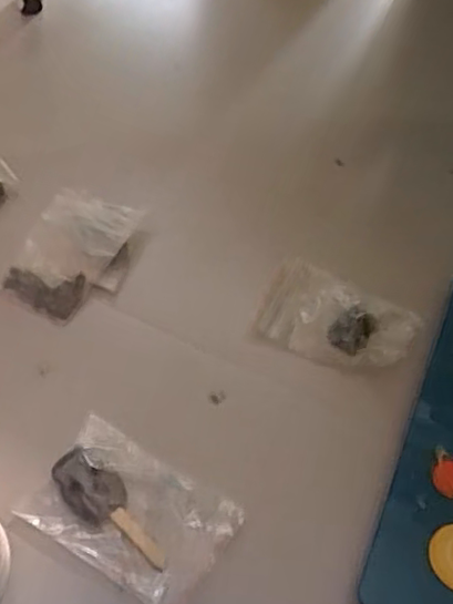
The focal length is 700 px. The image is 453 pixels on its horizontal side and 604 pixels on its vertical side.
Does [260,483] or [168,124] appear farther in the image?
[168,124]

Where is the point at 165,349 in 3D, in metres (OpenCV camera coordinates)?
(-0.044, 0.035, 0.508)

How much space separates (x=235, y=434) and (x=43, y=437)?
12.7 centimetres

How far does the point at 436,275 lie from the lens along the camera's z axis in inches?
21.43

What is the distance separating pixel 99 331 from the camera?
1.680 ft

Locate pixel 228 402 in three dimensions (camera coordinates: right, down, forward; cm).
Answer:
(0.2, 7.0, 48.3)

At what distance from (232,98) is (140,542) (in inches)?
17.43

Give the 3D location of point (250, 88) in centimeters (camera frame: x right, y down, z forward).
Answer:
(2.4, -20.7, 68.1)

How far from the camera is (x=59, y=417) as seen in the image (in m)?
0.470

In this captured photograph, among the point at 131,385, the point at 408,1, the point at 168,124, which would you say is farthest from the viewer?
the point at 408,1

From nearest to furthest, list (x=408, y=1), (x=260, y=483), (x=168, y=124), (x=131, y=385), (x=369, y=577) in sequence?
(x=369, y=577) < (x=260, y=483) < (x=131, y=385) < (x=168, y=124) < (x=408, y=1)

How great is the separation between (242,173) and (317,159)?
0.072 m

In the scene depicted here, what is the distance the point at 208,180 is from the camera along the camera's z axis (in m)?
0.667

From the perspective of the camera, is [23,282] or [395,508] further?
[23,282]

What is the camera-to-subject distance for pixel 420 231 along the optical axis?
589mm

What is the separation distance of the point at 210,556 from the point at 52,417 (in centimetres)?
14.3

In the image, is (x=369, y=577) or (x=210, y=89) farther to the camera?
(x=210, y=89)

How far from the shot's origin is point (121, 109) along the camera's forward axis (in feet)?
2.352

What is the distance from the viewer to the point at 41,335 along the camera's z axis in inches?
19.94

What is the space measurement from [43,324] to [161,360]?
0.090 metres

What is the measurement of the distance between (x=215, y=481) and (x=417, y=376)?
0.161m

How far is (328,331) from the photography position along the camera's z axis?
1.664 feet

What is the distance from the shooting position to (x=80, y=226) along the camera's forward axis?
0.539 meters
